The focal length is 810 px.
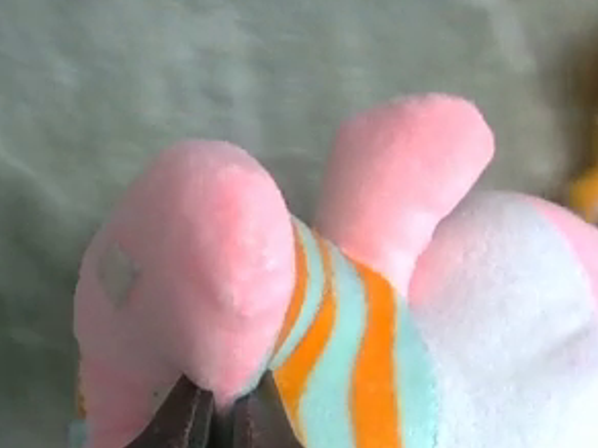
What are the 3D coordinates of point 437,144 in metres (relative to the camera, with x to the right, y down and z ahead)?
(0.028, -0.016, 0.168)

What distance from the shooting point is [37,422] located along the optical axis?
0.653ft

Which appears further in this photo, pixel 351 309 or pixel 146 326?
pixel 351 309

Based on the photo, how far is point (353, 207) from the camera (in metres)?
0.168

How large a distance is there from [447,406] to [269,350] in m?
0.050

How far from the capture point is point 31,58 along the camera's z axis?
0.607 feet

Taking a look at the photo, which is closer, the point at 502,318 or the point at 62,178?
the point at 502,318

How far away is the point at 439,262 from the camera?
0.173 m

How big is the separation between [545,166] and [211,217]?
221mm

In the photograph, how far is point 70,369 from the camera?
0.203m

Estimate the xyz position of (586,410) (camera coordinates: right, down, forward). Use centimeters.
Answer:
(5.8, 3.7, 16.2)

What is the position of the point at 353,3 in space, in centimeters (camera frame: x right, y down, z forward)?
(1.6, -6.4, 24.1)

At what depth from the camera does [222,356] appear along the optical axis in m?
0.123

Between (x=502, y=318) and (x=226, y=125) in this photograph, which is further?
(x=226, y=125)

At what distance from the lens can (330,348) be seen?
0.480 ft

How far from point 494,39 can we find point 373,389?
6.76 inches

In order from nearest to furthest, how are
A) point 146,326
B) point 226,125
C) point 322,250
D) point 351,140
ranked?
point 146,326 < point 322,250 < point 351,140 < point 226,125

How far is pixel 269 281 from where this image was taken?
121mm

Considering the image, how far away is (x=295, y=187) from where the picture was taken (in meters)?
0.239

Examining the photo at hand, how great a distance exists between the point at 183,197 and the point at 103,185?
8.4 cm

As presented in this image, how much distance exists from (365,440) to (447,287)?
0.136ft

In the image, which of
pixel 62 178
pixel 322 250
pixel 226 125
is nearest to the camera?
pixel 322 250
